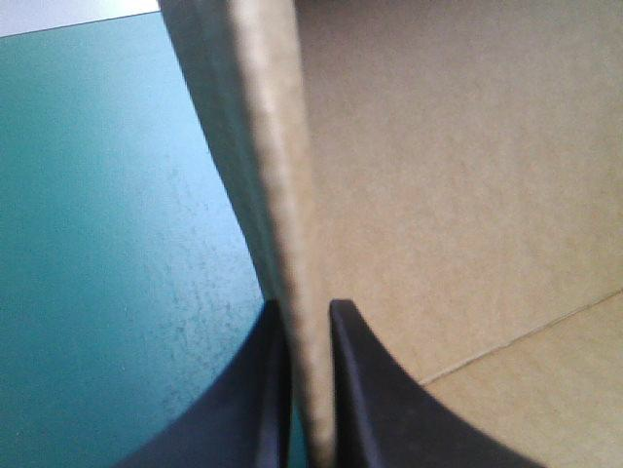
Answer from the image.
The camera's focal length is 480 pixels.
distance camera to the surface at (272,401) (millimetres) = 75
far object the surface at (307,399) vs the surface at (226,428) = surface at (307,399)
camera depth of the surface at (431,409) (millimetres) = 72
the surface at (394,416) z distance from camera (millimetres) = 70
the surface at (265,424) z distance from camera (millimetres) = 68
